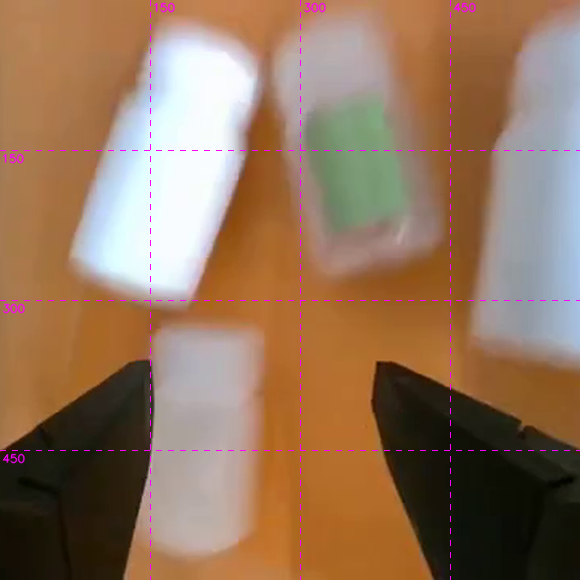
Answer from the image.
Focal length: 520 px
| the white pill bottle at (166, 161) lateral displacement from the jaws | 0.026 metres left |
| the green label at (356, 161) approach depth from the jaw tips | 0.031 metres |
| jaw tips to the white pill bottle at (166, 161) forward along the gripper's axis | 0.048 metres |
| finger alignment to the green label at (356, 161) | 0.021 metres right; 0.041 metres up |
